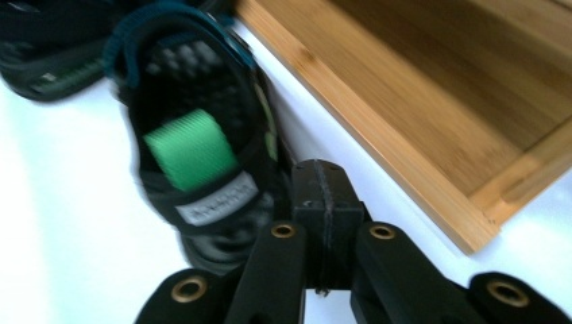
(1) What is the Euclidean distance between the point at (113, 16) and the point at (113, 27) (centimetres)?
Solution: 0.9 cm
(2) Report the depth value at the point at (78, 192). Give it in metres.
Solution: 0.189 m
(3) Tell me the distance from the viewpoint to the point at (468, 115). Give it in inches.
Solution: 7.5 in
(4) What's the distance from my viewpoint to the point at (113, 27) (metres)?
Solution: 0.216 m
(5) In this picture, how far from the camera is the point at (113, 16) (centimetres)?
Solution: 20.9 cm
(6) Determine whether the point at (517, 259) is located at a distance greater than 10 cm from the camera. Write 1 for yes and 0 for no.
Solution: 1
